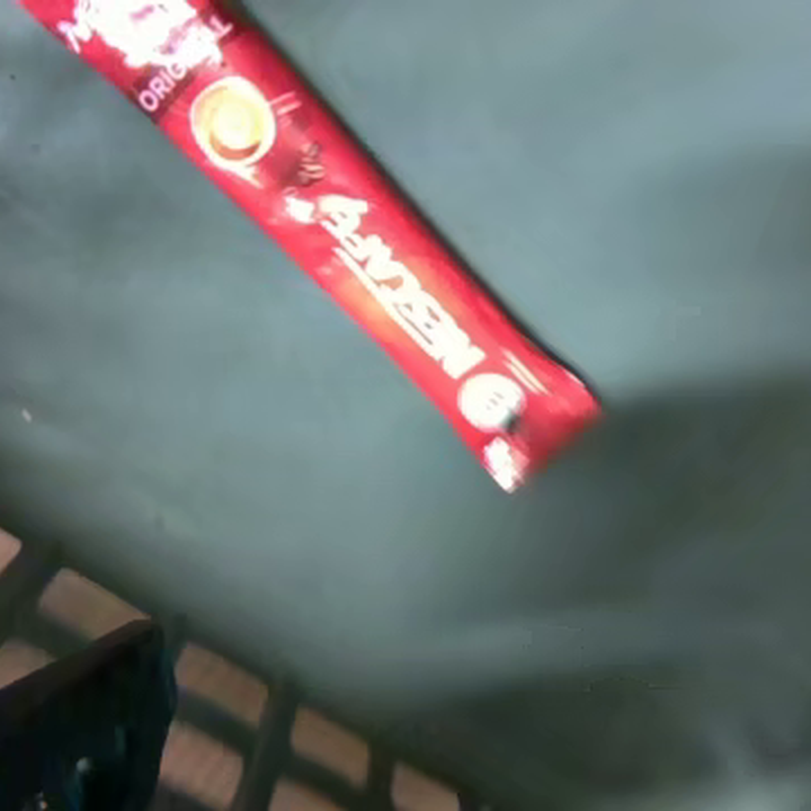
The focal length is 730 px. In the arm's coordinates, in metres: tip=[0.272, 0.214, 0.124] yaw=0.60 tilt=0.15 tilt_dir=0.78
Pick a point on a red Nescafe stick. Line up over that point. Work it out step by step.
Red Nescafe stick: pixel (188, 59)
Spot straight below the gripper: (457, 389)
Error right in the image ≈ -0.051 m
Error up in the image ≈ 0.072 m
Image right, in the arm's axes = (cos(yaw), sin(yaw)) = (cos(0.60), sin(0.60)) = (0.825, 0.565)
Image up, in the arm's axes = (-sin(yaw), cos(yaw)) = (-0.565, 0.825)
Move = error right · image right + error up · image up = -0.051 · (0.825, 0.565) + 0.072 · (-0.565, 0.825) = (-0.083, 0.031) m
Target = tip + move = (0.272, 0.214) + (-0.083, 0.031) = (0.189, 0.245) m
Length of the move = √((-0.083)² + 0.031²) = 0.089 m
Lined up to begin with (within 0.02 m)? 0.089 ≥ 0.02, so no
